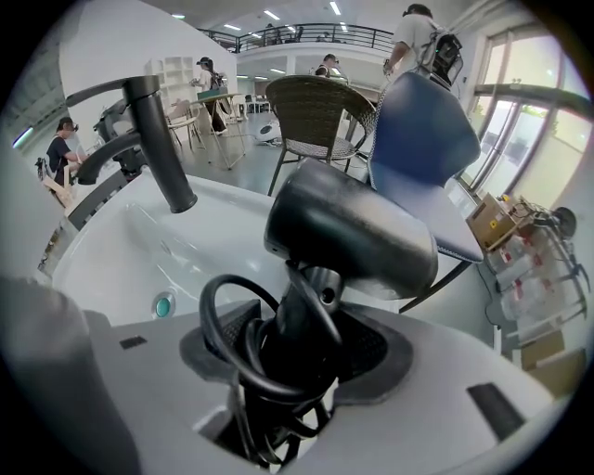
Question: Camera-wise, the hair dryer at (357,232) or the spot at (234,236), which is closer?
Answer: The hair dryer at (357,232).

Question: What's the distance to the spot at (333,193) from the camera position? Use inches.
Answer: 3.0 inches.

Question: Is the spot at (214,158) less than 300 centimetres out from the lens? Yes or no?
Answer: Yes.

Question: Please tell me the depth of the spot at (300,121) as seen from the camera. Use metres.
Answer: 0.484 metres.

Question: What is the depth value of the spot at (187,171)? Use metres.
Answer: 1.241 metres.

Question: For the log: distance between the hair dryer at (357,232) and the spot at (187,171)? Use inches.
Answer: 72.3 inches.

